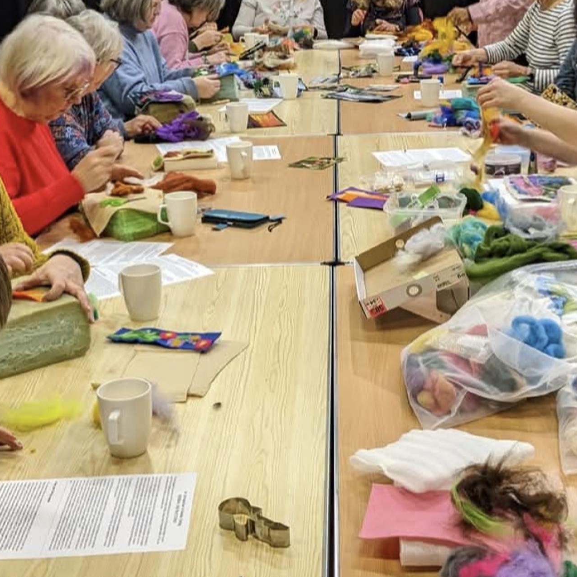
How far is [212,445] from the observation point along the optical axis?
144 centimetres

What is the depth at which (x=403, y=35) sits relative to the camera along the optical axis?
6.07 metres

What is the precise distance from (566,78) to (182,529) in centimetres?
319

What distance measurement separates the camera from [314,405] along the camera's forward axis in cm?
154

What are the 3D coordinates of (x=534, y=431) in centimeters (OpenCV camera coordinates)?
(36, 21, 143)

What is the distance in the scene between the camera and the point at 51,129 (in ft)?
9.75

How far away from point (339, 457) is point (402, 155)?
5.68ft

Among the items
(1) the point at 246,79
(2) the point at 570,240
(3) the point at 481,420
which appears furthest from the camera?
(1) the point at 246,79

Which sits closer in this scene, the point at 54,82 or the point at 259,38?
the point at 54,82

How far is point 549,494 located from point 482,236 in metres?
0.85

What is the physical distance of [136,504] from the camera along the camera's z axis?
1296 millimetres

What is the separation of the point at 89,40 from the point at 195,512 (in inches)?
85.2

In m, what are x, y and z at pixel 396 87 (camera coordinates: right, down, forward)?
(0.48, -0.89, 4.30)

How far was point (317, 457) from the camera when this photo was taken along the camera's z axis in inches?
54.6

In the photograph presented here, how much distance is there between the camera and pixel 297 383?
161 cm

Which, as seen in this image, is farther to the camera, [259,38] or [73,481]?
[259,38]

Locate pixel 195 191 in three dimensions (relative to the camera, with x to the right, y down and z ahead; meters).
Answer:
(-0.25, -0.27, 2.69)

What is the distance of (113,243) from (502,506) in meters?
1.40

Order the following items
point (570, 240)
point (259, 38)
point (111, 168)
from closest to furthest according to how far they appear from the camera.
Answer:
point (570, 240)
point (111, 168)
point (259, 38)

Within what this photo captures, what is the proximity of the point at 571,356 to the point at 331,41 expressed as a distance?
188 inches

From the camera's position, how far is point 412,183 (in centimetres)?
267

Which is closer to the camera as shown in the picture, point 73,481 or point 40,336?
point 73,481

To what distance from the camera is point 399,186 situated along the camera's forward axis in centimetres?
266
